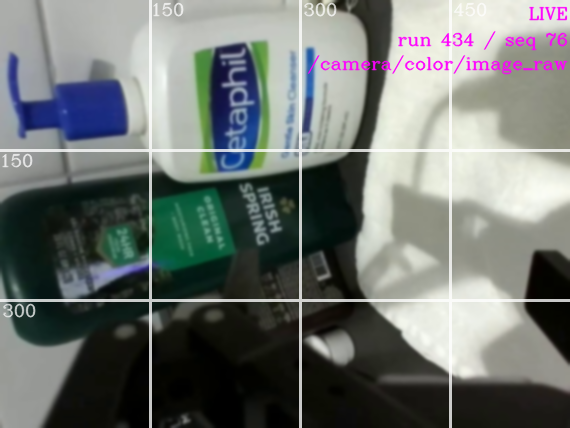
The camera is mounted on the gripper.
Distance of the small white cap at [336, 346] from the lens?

0.397m

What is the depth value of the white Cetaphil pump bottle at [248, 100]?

0.289m

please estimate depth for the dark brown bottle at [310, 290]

0.382m

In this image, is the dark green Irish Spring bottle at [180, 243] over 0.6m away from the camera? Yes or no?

No

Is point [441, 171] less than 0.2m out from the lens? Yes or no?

No

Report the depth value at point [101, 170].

0.326m

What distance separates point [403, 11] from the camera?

0.268m

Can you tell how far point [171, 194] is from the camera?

0.313m

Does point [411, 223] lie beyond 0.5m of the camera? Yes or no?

No

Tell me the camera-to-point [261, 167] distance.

0.321m

